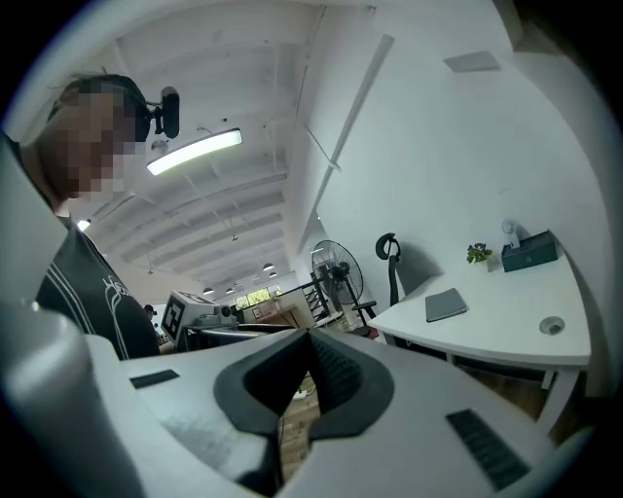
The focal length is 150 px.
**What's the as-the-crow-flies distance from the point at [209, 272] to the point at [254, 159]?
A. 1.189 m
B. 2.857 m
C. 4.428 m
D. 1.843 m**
C

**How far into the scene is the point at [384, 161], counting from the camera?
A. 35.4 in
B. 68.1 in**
A

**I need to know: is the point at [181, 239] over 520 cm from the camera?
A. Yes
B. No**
B

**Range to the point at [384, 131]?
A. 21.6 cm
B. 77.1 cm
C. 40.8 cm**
B

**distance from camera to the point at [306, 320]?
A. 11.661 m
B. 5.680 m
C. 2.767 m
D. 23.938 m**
C

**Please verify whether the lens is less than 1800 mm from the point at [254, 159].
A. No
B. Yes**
A

